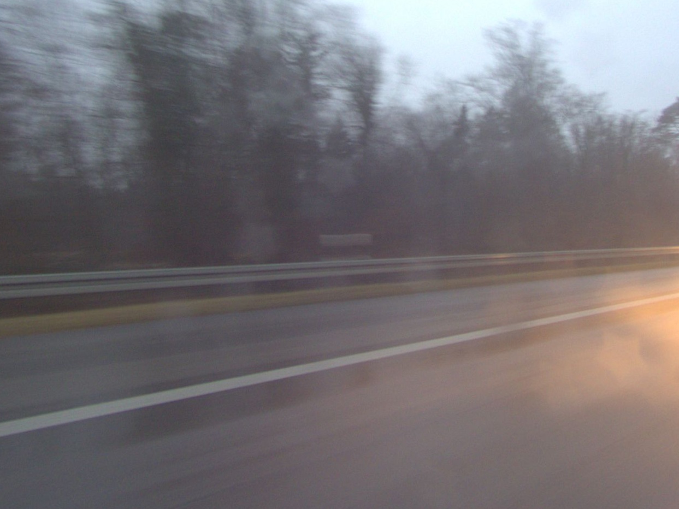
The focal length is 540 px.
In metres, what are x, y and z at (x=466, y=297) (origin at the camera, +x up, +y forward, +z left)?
(-0.86, 11.22, -2.63)

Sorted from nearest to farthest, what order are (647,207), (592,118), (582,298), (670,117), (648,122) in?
1. (582,298)
2. (647,207)
3. (648,122)
4. (592,118)
5. (670,117)

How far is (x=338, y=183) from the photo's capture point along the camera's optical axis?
23.1 m

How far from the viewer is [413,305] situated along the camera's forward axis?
1022cm

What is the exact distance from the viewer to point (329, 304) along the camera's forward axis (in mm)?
10403

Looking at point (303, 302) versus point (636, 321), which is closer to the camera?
point (636, 321)

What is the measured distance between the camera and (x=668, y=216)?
145 ft

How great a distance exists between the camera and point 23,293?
7973mm

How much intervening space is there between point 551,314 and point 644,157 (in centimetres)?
5313

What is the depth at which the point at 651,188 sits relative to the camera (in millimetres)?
39114

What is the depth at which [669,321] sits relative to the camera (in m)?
8.34

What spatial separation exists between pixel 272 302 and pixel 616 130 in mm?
54883

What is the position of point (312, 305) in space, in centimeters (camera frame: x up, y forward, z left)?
(-94, 1062, 51)

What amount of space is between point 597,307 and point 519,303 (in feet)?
4.56

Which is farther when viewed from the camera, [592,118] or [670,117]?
[670,117]

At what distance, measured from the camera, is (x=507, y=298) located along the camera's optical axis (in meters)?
11.2

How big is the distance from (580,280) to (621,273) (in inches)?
126

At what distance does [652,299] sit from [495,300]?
3.45 metres

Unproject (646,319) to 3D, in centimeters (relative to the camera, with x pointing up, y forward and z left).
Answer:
(-100, 856, -490)

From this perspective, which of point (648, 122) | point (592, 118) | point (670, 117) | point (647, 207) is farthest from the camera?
point (670, 117)

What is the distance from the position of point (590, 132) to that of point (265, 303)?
6258cm

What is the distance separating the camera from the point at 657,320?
8.48 metres
